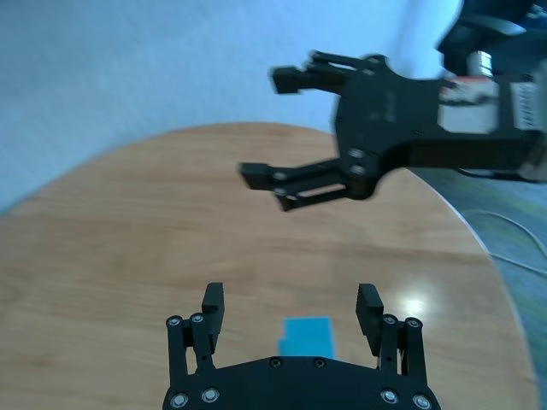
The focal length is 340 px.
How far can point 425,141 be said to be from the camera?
16.9 cm

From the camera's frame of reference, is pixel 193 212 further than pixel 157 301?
Yes

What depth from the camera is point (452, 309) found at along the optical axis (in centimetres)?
30.4

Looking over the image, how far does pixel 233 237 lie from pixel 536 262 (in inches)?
50.59

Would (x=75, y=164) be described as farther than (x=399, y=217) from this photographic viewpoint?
Yes

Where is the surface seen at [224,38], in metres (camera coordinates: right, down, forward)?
(-0.085, -0.318, 0.625)

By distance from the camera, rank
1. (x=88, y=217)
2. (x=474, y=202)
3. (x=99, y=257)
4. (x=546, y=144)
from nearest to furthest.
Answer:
(x=546, y=144), (x=99, y=257), (x=88, y=217), (x=474, y=202)

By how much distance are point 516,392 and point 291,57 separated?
2.510 feet

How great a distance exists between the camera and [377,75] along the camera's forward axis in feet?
0.64

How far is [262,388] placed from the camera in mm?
99

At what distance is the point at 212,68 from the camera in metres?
0.63

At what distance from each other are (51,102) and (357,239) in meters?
0.43

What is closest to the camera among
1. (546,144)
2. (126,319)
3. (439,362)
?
(546,144)

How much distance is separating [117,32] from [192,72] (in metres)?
0.15

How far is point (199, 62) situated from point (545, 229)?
1410 millimetres

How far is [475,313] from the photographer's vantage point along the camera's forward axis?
0.30m

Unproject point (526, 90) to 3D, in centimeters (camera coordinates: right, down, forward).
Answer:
(13.0, -5.9, 16.8)

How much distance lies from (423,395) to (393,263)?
25.9 cm

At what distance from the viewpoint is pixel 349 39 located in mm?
1008

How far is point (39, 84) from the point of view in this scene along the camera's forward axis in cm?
41.9

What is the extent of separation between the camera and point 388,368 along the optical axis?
12.2 centimetres

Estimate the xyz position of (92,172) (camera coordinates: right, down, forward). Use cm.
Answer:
(-25.7, -5.2, 48.5)

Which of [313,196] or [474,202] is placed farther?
[474,202]
